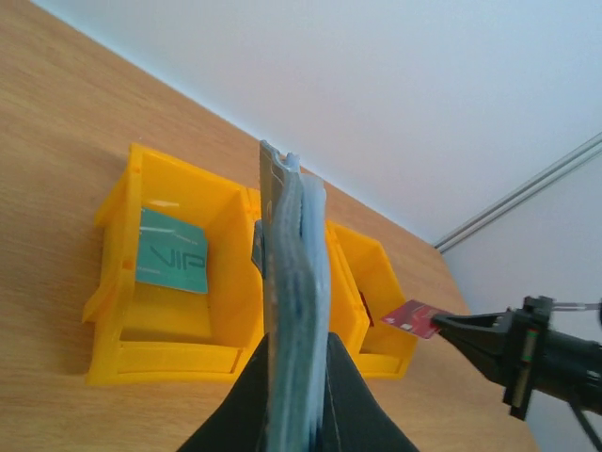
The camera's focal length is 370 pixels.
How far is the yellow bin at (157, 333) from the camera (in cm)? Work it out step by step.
Actual span ≈ 18.0 cm
Edges: (169, 156), (174, 380)
Span in pixels = √((174 − 169)² + (380 − 156)²) = 224 px
Depth = focal length × actual span / span in pixels = 370 × 18.0 / 224 = 29.7 cm
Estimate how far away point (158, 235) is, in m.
0.336
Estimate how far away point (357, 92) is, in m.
0.643
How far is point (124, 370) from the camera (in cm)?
23.8
